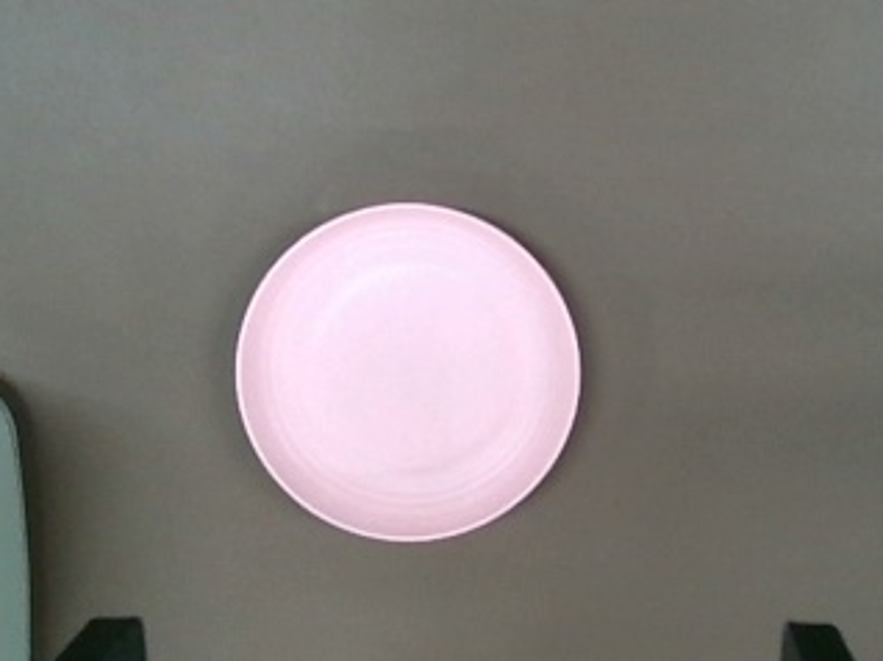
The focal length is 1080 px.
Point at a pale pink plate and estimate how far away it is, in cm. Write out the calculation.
Position in the image: (406, 340)
Edges: (237, 372), (578, 372)
Span in the image = 578 − 237 = 341 px
Actual span ≈ 19.8 cm
Depth = focal length × actual span / span in the image = 1080 × 19.8 / 341 = 62.7 cm
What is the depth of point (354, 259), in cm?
63.0
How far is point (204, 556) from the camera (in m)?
0.658
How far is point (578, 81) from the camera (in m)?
0.631
